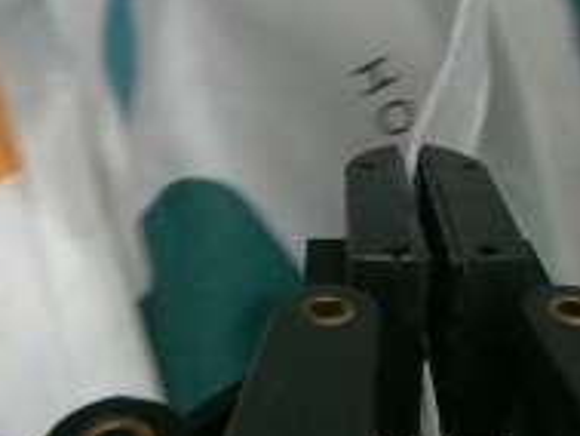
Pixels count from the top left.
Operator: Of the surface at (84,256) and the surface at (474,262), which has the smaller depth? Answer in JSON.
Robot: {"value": "surface at (474,262)"}
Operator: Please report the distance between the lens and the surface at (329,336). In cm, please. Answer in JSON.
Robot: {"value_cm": 6.7}
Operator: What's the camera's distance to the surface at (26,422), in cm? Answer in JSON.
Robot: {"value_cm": 21.5}
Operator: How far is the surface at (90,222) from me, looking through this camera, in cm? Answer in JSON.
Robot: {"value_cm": 22.5}
